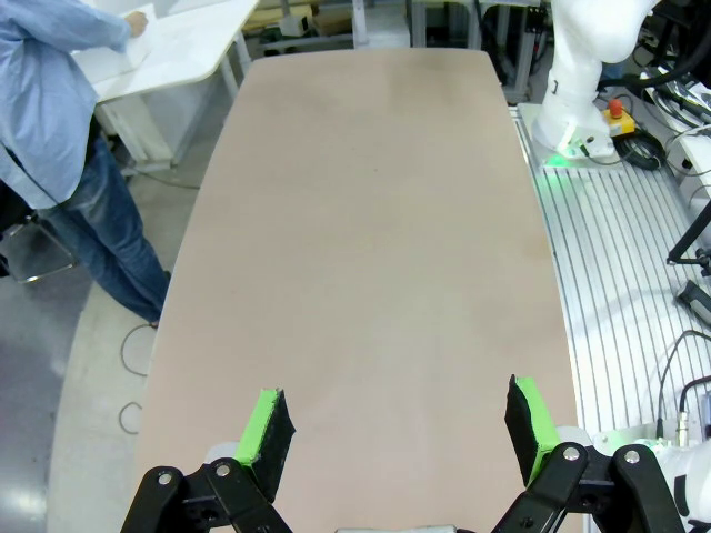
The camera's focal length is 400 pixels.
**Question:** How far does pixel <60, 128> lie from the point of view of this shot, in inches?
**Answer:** From the viewpoint of this photo, pixel <60, 128> is 27.7 in away.

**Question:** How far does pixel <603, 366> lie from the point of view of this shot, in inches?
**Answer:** From the viewpoint of this photo, pixel <603, 366> is 24.0 in away.

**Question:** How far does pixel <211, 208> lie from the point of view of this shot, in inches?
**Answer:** From the viewpoint of this photo, pixel <211, 208> is 27.0 in away.

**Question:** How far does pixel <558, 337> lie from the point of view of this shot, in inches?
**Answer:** From the viewpoint of this photo, pixel <558, 337> is 20.0 in away.

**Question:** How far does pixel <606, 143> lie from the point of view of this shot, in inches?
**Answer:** From the viewpoint of this photo, pixel <606, 143> is 33.0 in away.

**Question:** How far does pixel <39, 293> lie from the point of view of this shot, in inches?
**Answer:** From the viewpoint of this photo, pixel <39, 293> is 70.6 in away.

